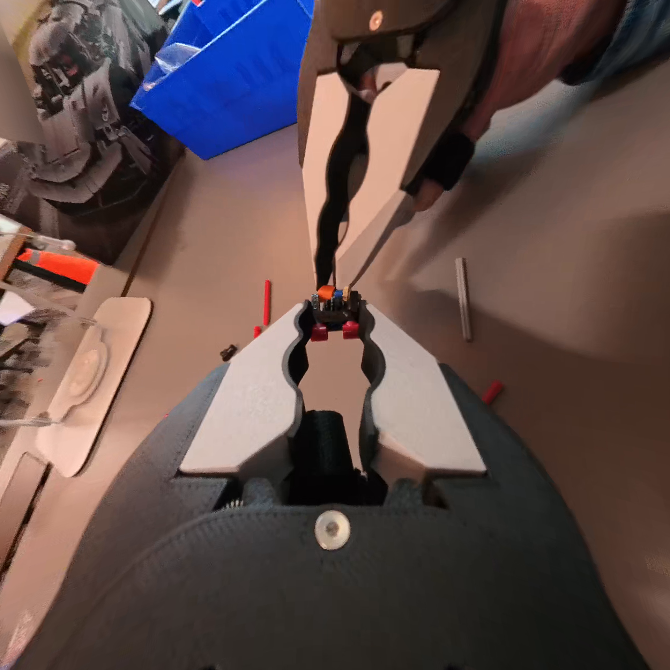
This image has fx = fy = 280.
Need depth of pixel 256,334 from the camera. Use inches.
approx. 9.7 in
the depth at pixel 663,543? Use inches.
approx. 4.2 in
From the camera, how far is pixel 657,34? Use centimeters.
approx. 14.8 cm
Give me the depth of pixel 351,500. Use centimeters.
approx. 8.2 cm
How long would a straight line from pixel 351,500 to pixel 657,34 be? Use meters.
approx. 0.272 m
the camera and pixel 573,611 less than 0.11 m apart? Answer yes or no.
yes
